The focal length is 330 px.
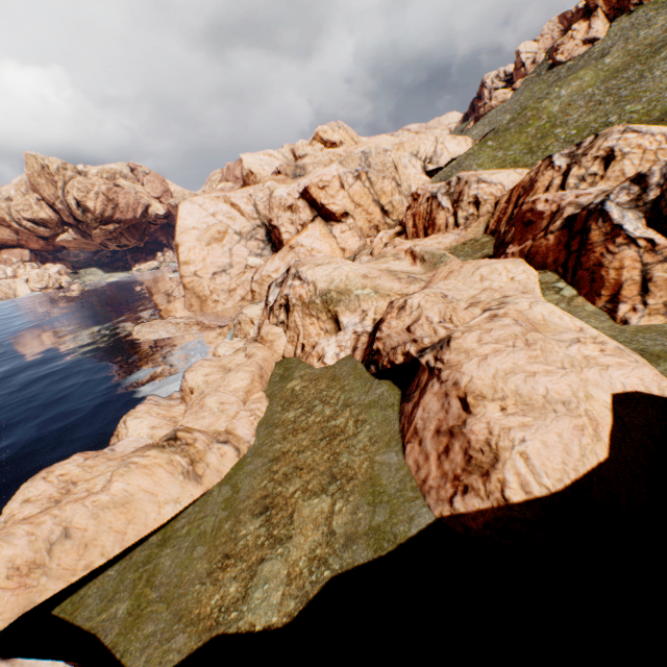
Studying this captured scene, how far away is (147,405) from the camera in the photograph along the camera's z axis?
80.6 feet

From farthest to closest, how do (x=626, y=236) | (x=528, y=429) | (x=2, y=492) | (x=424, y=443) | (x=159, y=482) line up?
(x=2, y=492) → (x=626, y=236) → (x=159, y=482) → (x=424, y=443) → (x=528, y=429)

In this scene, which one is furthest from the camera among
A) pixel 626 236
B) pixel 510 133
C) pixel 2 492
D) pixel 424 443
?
pixel 510 133

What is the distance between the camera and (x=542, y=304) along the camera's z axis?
1558 cm

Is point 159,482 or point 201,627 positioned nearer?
point 201,627

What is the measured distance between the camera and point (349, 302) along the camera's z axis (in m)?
25.0

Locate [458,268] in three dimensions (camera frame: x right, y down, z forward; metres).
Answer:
(9.42, -4.93, 25.23)

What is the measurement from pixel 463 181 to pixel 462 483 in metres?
43.2

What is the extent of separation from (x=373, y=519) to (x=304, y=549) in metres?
2.54

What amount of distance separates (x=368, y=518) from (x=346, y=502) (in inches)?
47.3

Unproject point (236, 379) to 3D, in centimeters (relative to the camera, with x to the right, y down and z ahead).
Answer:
(-649, 309, 2220)

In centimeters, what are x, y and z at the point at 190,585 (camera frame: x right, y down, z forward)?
(-505, 886, 1174)

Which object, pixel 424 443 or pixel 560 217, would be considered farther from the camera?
pixel 560 217

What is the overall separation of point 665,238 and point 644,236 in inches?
38.6

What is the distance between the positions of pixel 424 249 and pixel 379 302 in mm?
12798

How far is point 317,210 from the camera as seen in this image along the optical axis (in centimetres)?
6228

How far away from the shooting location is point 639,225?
17.0m

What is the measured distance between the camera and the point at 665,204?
53.7 feet

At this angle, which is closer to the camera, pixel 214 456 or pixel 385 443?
pixel 385 443

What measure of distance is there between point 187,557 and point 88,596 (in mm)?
4193

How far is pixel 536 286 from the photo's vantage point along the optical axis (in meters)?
19.5

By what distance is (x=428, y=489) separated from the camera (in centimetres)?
1143

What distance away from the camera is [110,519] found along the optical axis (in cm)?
1282
